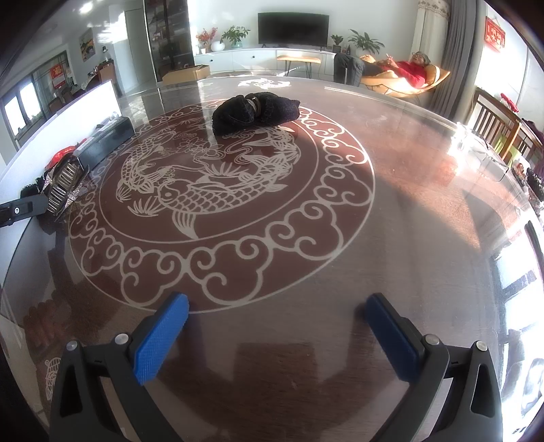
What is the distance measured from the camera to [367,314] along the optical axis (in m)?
0.103

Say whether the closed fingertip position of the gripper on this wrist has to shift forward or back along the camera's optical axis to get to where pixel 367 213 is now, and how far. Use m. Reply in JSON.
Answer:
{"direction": "forward", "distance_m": 0.022}

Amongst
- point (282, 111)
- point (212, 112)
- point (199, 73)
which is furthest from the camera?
point (199, 73)

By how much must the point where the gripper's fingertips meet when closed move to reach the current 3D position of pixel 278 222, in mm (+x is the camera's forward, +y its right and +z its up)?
(16, 1, 44)

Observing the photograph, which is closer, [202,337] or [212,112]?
[202,337]

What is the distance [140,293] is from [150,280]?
12mm

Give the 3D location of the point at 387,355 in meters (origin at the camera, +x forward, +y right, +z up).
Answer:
(0.074, 0.051, -0.056)

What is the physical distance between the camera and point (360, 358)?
93 millimetres

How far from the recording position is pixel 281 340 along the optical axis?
102 mm

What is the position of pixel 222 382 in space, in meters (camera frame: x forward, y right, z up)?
(0.087, -0.028, -0.078)

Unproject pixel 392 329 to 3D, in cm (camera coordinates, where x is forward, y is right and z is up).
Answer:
(7.4, 5.1, -4.2)

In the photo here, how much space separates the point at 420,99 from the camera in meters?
1.322

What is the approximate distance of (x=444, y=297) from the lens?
0.109 meters

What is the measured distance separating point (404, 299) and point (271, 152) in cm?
17.1

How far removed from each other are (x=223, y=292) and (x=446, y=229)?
19.2cm

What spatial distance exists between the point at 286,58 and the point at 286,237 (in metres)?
2.560

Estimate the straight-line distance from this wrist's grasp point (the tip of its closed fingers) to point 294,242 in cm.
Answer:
3.3

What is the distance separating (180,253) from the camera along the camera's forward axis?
131 millimetres

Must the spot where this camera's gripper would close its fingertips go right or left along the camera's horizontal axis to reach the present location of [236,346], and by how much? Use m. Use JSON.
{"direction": "left", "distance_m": 0.022}

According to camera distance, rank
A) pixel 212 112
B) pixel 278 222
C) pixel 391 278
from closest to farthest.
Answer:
pixel 391 278 → pixel 278 222 → pixel 212 112

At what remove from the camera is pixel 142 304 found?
0.358 ft

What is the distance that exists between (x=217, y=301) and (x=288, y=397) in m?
0.067

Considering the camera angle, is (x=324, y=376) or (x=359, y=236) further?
(x=359, y=236)

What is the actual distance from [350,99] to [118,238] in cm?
40.5

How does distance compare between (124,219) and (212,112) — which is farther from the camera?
(212,112)

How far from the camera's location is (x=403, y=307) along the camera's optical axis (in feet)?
0.356

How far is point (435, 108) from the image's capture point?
151.9 cm
